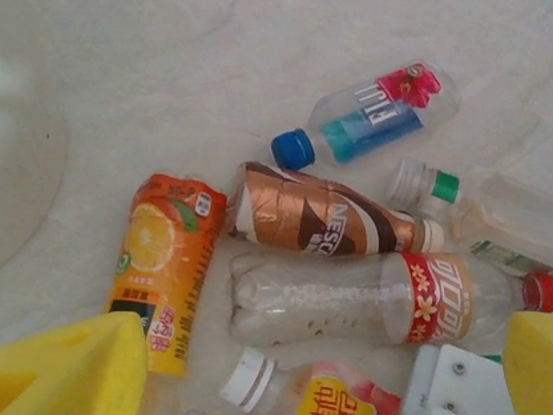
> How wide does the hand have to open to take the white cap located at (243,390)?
22 millimeters
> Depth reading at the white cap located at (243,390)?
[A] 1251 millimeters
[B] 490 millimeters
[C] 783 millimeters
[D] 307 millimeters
D
